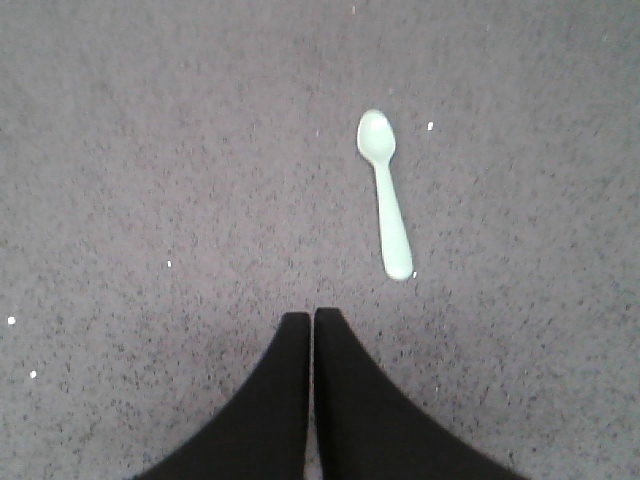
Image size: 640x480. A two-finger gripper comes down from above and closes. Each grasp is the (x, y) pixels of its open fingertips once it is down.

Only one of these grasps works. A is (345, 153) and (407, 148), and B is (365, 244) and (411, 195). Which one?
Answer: A

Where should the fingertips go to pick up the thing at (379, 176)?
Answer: [[363, 193], [405, 190]]

